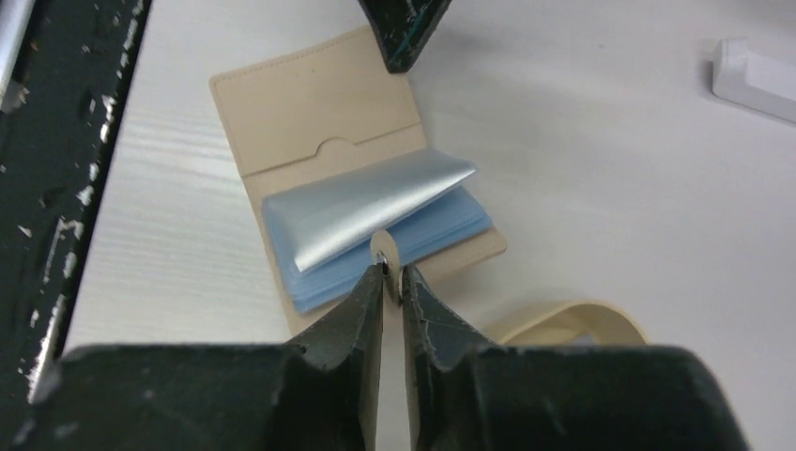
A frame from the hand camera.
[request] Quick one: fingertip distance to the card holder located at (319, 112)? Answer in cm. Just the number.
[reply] 12.2
